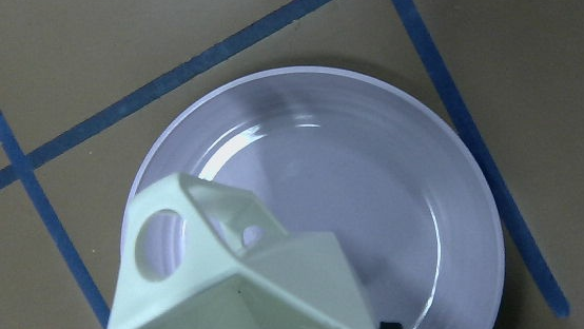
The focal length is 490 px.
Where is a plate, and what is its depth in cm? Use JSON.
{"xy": [345, 155], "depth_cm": 26.5}
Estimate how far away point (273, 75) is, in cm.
24.9
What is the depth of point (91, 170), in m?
0.283
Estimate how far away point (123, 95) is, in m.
0.276
